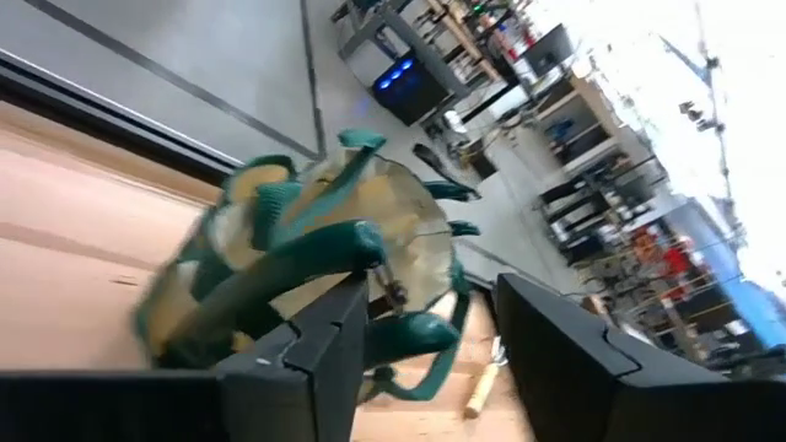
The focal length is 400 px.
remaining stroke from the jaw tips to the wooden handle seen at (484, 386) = 31 centimeters.
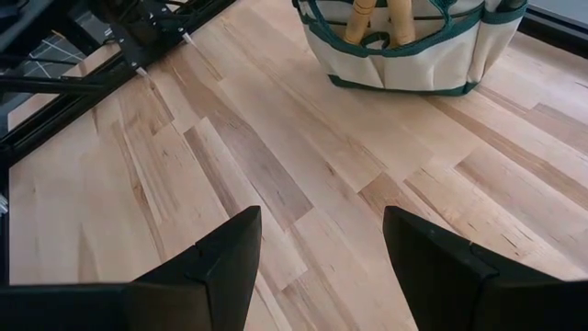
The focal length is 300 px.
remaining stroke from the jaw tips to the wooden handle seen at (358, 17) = 19 centimeters.
